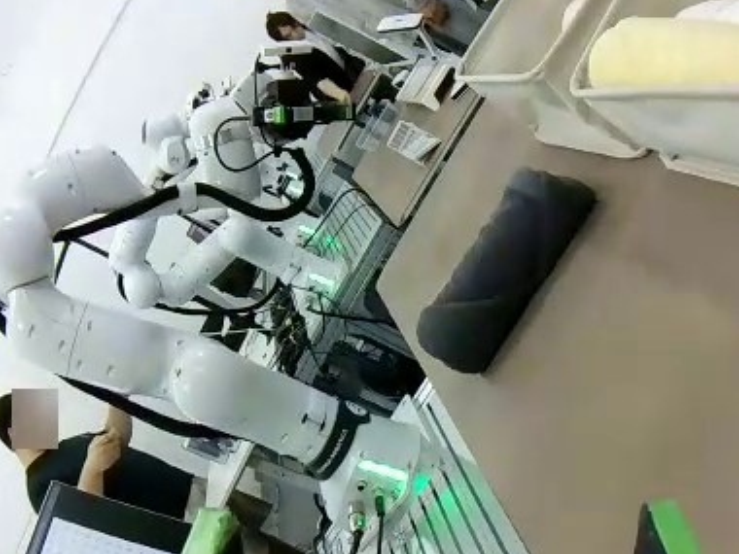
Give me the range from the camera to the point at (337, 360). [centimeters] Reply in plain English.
About 226.2 centimetres from the camera.
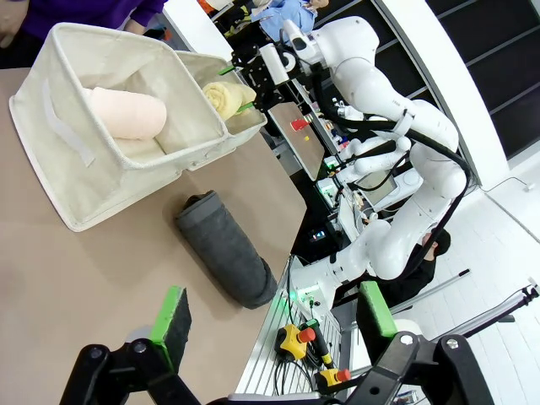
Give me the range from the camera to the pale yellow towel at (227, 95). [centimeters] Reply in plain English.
About 58.4 centimetres from the camera.
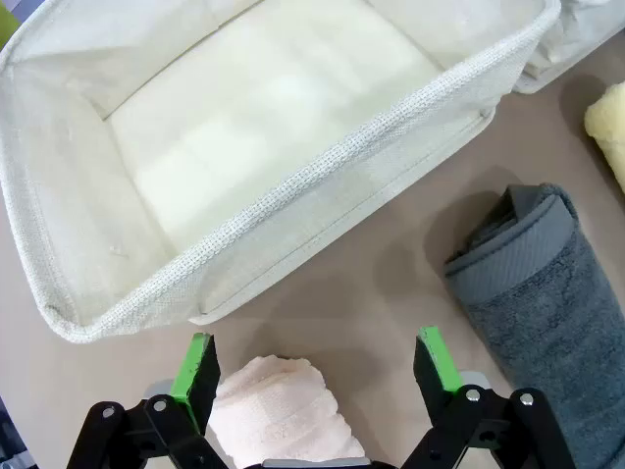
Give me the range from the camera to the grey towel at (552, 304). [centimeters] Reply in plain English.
About 15.6 centimetres from the camera.
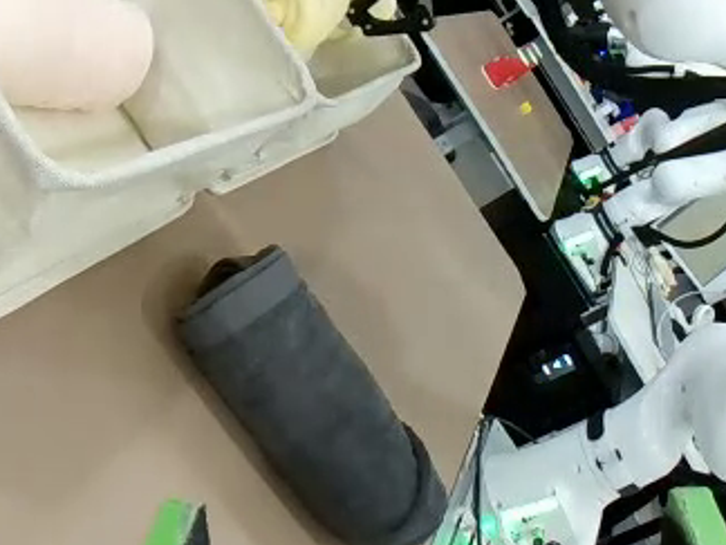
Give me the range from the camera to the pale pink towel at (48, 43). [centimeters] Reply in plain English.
About 43.2 centimetres from the camera.
